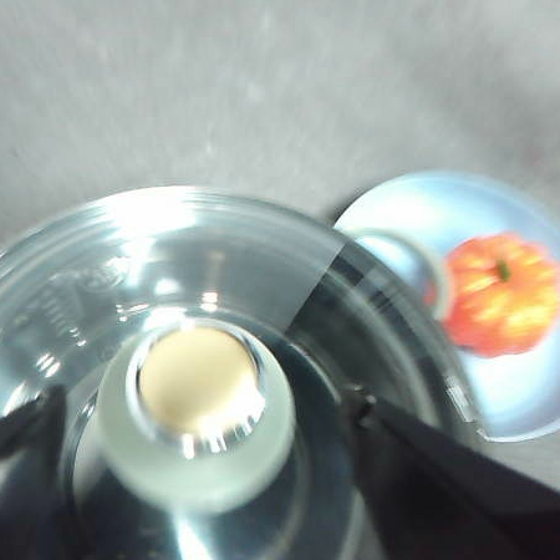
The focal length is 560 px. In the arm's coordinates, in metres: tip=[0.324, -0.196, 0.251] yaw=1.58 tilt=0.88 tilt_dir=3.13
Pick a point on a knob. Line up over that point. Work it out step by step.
Knob: pixel (198, 400)
Going straight down, the gripper lands at: (200, 456)
Offset right in the image ≈ -0.001 m
Offset up in the image ≈ 0.016 m
Image right, in the arm's axes = (cos(yaw), sin(yaw)) = (cos(1.58), sin(1.58)) = (-0.009, 1.000)
Image up, in the arm's axes = (-sin(yaw), cos(yaw)) = (-1.000, -0.009)
Move = offset right * image right + offset up * image up = -0.001 * (-0.009, 1.000) + 0.016 * (-1.000, -0.009) = (-0.016, -0.001) m
New position = tip + move = (0.324, -0.196) + (-0.016, -0.001) = (0.308, -0.197) m
Length of the move = sqrt((-0.016)^2 + (-0.001)^2) = 0.016 m
Lined up already (within 0.02 m)? 0.016 < 0.02, so yes
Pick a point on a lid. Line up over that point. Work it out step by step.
Lid: pixel (23, 349)
Going straight down, the gripper lands at: (200, 456)
Offset right in the image ≈ -0.086 m
Offset up in the image ≈ 0.070 m
Image right, in the arm's axes = (cos(yaw), sin(yaw)) = (cos(1.58), sin(1.58)) = (-0.009, 1.000)
Image up, in the arm's axes = (-sin(yaw), cos(yaw)) = (-1.000, -0.009)
Move = offset right * image right + offset up * image up = -0.086 * (-0.009, 1.000) + 0.070 * (-1.000, -0.009) = (-0.069, -0.087) m
New position = tip + move = (0.324, -0.196) + (-0.069, -0.087) = (0.255, -0.283) m
Length of the move = sqrt((-0.069)^2 + (-0.087)^2) = 0.111 m
Lined up already (within 0.02 m)? 0.111 >= 0.02, so no
